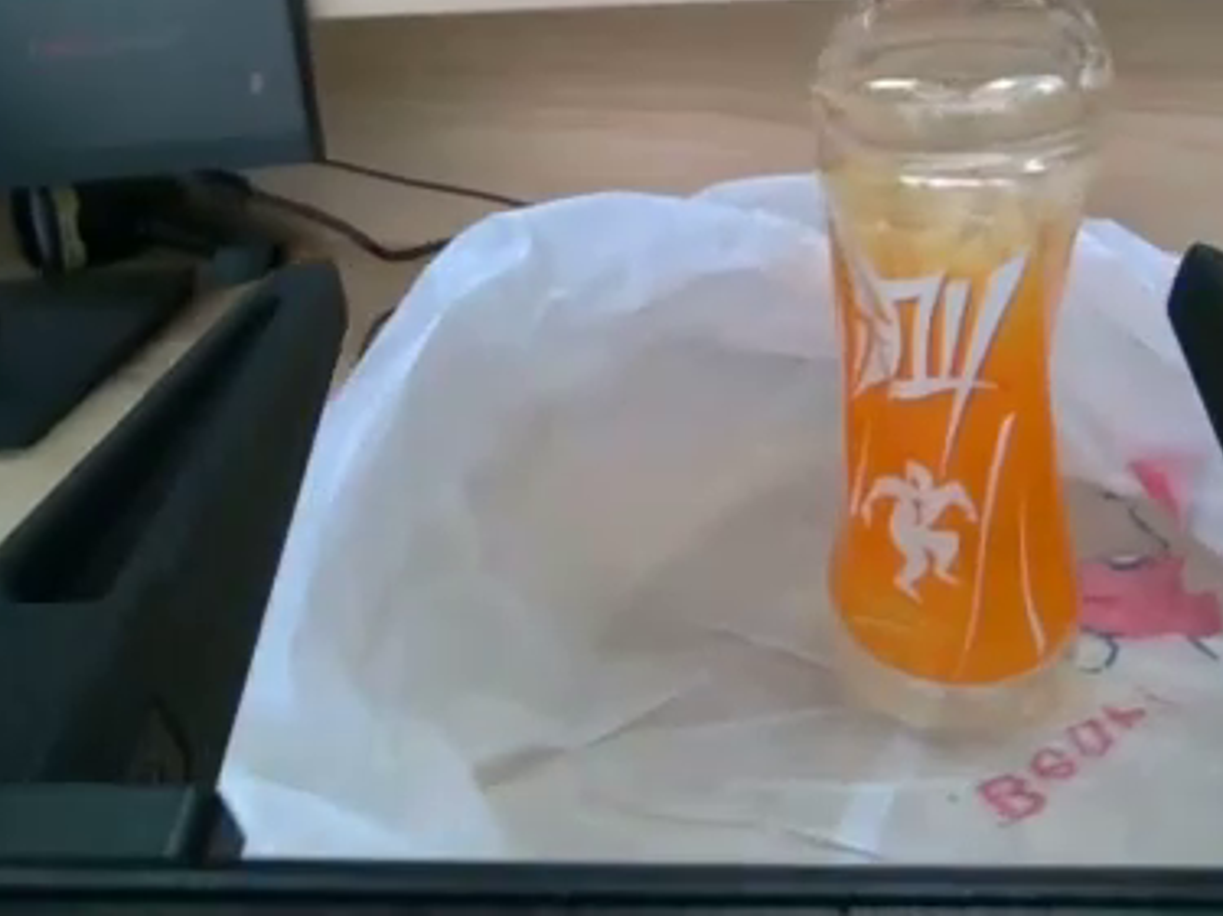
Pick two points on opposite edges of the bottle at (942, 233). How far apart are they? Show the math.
True span ≈ 5.1 cm
Opposite edges: (830, 233), (1074, 233)
Apparent span = 1074 - 830 = 244 px
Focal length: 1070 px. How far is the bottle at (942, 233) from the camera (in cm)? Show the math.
Distance from the camera = focal length * true span / apparent span = 1070 * 5.1 / 244 = 22.4 cm
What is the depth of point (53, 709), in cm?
6.6
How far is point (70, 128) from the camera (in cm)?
47.3
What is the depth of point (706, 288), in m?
0.30
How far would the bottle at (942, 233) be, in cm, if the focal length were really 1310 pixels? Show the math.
Distance from the camera = focal length * true span / apparent span = 1310 * 5.1 / 244 = 27.4 cm
